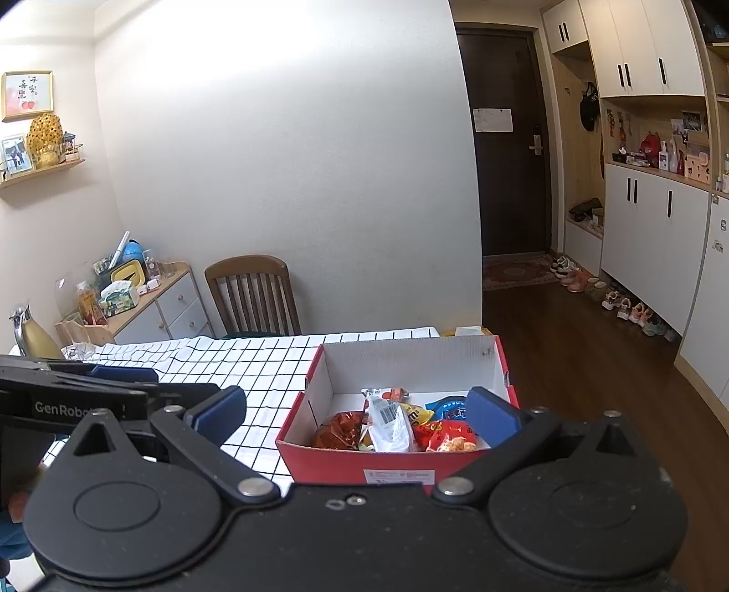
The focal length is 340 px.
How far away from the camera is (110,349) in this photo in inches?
33.41

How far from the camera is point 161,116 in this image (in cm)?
110.8

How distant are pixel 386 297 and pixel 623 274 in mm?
1683

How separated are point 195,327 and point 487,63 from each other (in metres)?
2.879

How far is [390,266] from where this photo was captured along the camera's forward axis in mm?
1368

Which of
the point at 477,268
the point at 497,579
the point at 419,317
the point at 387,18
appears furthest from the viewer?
the point at 419,317

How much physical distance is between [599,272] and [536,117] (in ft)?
4.661

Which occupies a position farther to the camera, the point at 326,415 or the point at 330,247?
the point at 330,247

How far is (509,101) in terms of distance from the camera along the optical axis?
2251mm

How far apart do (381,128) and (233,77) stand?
63.0 centimetres

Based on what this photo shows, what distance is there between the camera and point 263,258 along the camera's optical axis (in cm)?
129.9

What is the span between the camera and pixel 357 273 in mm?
1392

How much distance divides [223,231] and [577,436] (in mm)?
1465

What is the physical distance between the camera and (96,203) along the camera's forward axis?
1151mm

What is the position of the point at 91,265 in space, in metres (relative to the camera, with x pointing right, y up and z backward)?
(-1.147, 0.191, -1.126)

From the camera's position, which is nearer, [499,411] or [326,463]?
[499,411]

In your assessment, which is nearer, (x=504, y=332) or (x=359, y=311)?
(x=359, y=311)

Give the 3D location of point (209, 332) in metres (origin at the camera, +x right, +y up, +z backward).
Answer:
(-0.714, -0.108, -1.527)

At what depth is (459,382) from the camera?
0.517m

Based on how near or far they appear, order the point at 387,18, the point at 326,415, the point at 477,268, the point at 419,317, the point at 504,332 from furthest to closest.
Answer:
1. the point at 504,332
2. the point at 419,317
3. the point at 477,268
4. the point at 387,18
5. the point at 326,415

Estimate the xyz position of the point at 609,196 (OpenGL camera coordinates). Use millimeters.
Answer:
(1696, 762, -1721)

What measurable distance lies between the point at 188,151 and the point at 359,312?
3.357 feet

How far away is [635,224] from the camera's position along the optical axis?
4.923 ft
